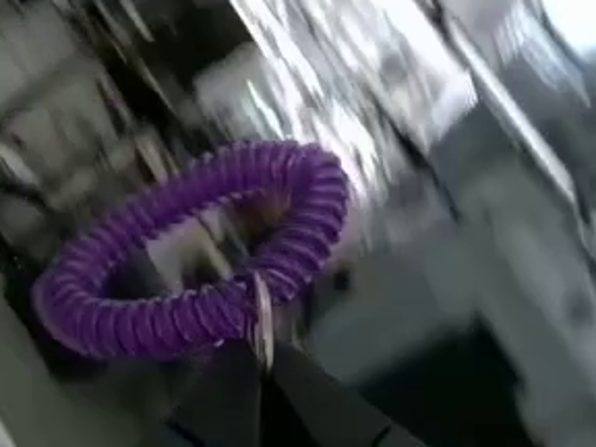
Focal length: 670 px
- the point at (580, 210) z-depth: 3.66 m.
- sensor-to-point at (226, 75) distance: 3.23 m.
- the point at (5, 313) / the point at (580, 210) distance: 2.85 m.
